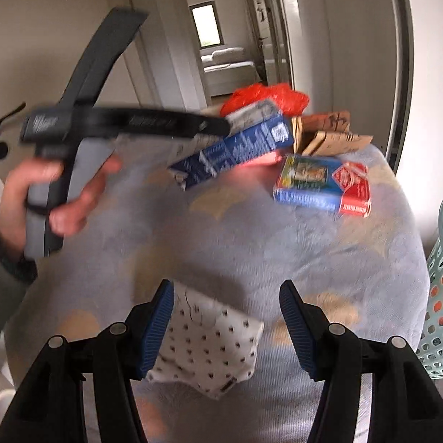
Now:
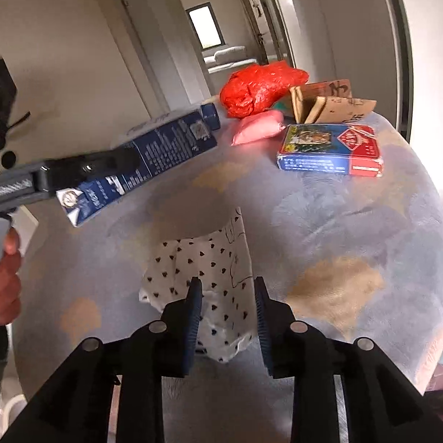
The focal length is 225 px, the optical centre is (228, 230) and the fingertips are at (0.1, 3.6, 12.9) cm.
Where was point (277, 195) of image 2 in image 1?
[271, 228]
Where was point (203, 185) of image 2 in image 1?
[201, 210]
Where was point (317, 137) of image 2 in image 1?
[313, 173]
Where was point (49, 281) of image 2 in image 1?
[45, 288]
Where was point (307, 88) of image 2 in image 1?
[308, 120]
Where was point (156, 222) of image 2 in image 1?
[156, 243]
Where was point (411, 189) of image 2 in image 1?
[394, 231]
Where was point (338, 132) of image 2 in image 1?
[333, 168]
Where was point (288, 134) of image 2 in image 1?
[285, 166]
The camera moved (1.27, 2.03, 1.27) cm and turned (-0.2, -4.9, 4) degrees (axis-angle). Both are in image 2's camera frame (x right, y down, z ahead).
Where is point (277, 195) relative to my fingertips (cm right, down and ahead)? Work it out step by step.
In image 1: (271, 228)
Lens distortion: small
Without the rotation = (271, 228) rotated by (0.2, 4.9, -4) degrees = (291, 223)
Shift in y = 223 - 195 = 28 px
Pixels from centre = 223 - 230 = -7 px
Depth = (focal length * move down - pixels from centre * move ahead) / shift = (225 * 2.03 - (-7) * 1.27) / 28 = (456.75 - (-8.89)) / 28 = 465.64 / 28 = 16.6 cm
Right of the camera = (x - centre x) * depth / focal length = (277 - 228) * 16.6 / 225 = 3.6 cm
Down from the camera = (y - centre y) * depth / focal length = (195 - 230) * 16.6 / 225 = -2.6 cm
From the fingertips = (right, down, depth) - fingertips = (3.6, -2.6, 16.6) - (0.1, 3.6, 12.9) = (3.5, -6.2, 3.7) cm
Would closing now pinch that exact spot? no
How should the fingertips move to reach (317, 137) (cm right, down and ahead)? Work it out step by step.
In image 1: (313, 173)
Lens distortion: too large to triangulate
Depth by eye ≈ 17.3 cm
Right of the camera ≈ 7.8 cm
Down from the camera ≈ -8.1 cm
From the fingertips = (right, down, depth) - fingertips = (7.8, -8.1, 17.3) - (0.1, 3.6, 12.9) = (7.7, -11.7, 4.4) cm
Would closing now pinch that exact spot? no
